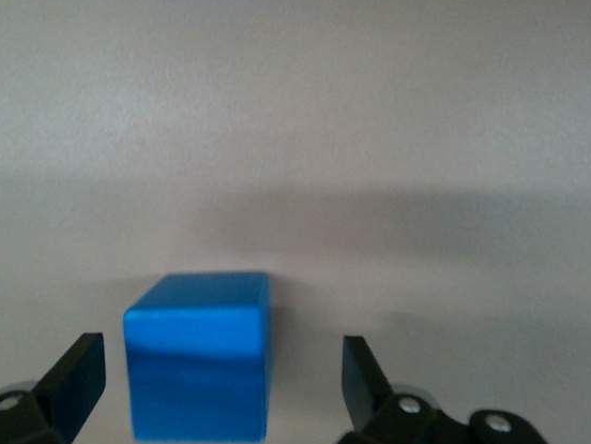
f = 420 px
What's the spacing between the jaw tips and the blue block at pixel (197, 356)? 2.5 centimetres
